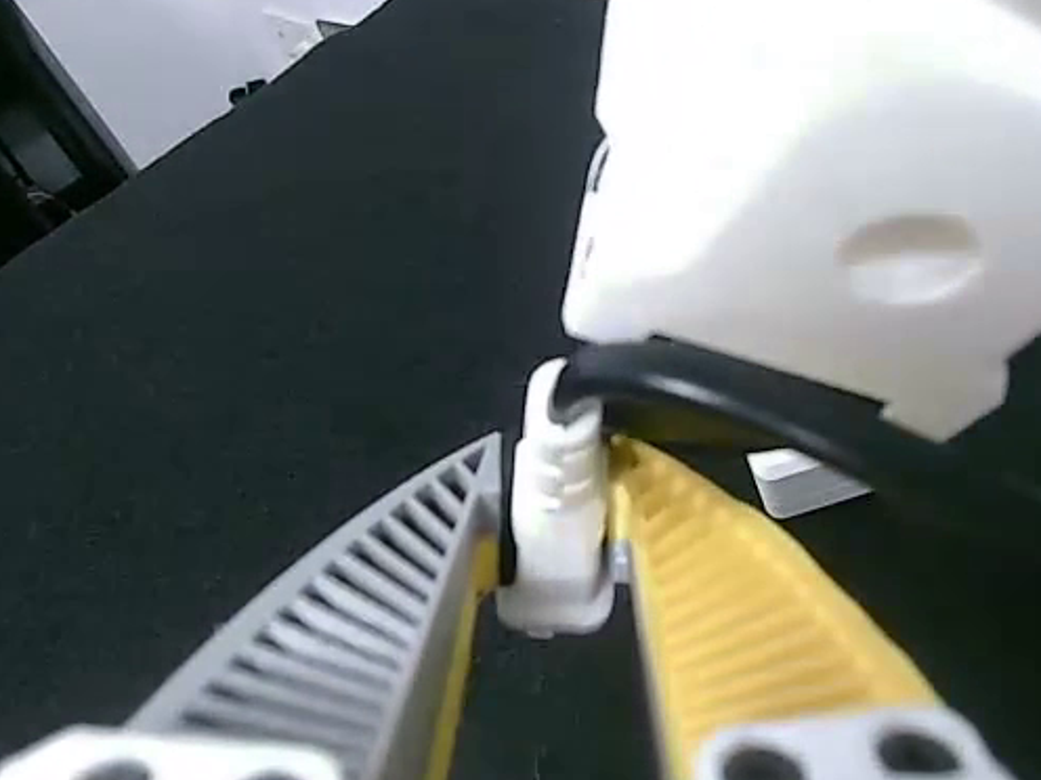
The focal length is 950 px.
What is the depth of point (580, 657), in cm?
21.8
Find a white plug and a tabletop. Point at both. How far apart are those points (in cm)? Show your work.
White plug: pixel (553, 562), depth: about 11.9 cm
Tabletop: pixel (244, 347), depth: about 33.5 cm
Difference across the image: about 11.4 cm
Depth difference = 33.5 - 11.9 = 21.6 cm
Total distance = sqrt(difference across the image^2 + depth difference^2) = sqrt(11.4^2 + 21.6^2) = 24.4 cm
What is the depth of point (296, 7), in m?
1.274
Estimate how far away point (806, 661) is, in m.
0.087
